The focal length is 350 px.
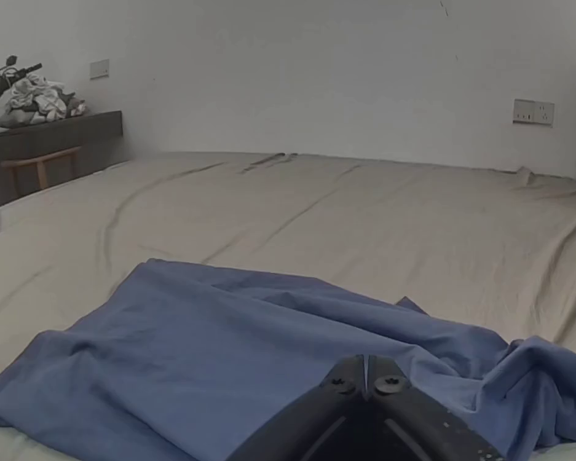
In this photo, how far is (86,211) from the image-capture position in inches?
34.56

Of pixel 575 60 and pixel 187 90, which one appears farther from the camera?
pixel 187 90

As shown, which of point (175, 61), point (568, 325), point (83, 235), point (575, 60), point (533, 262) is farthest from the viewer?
point (175, 61)

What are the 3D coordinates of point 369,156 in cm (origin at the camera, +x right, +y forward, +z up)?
(32.4, 136.9, 30.2)

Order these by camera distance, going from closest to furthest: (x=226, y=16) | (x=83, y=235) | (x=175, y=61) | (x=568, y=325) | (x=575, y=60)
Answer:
(x=568, y=325)
(x=83, y=235)
(x=575, y=60)
(x=226, y=16)
(x=175, y=61)

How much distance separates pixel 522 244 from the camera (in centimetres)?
56.4

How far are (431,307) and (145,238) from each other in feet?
1.84

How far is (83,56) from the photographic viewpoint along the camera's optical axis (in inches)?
67.41

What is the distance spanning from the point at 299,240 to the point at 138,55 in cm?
152.9

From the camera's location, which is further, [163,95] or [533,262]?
[163,95]

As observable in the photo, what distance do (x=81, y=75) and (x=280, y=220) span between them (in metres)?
1.83

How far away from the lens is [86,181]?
3.987 ft

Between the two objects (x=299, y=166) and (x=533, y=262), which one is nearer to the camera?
(x=533, y=262)

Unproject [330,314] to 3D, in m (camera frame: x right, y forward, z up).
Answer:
(0.044, 0.373, -0.092)

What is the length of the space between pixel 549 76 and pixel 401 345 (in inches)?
52.29

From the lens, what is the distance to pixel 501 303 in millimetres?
404

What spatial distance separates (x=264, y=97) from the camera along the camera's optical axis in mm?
1434

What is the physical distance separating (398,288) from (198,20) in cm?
151.8

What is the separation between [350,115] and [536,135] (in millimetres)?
766

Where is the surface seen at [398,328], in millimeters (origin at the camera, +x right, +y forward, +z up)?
(105, 325, -99)

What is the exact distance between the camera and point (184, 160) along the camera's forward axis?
1.43 m

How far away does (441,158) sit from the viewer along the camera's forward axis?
1.27 metres

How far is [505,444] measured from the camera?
0.606 ft
